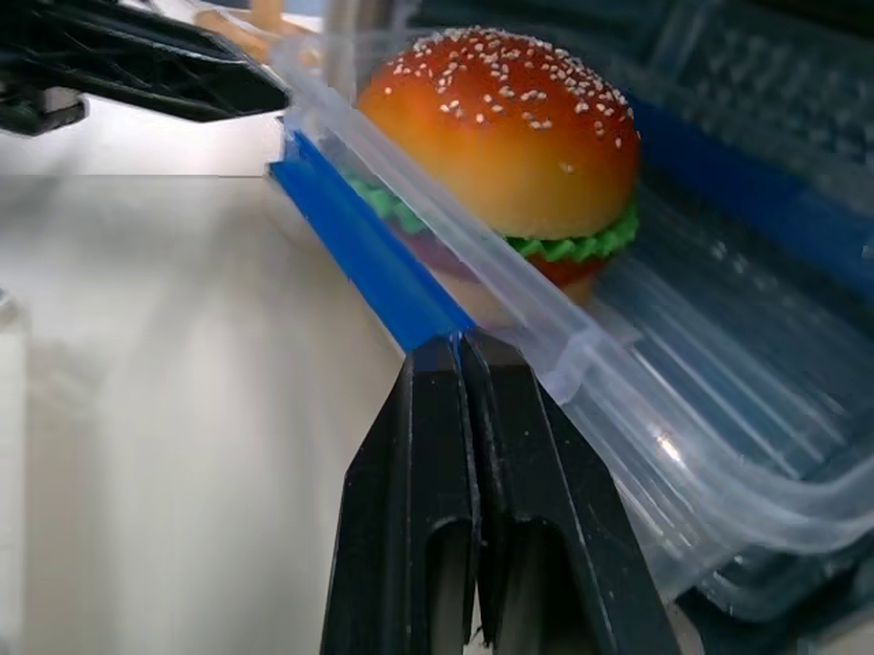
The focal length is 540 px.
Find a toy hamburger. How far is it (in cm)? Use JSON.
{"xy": [533, 142], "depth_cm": 16.1}
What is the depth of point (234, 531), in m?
0.16
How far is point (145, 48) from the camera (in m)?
0.15
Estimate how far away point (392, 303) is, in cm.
14.0
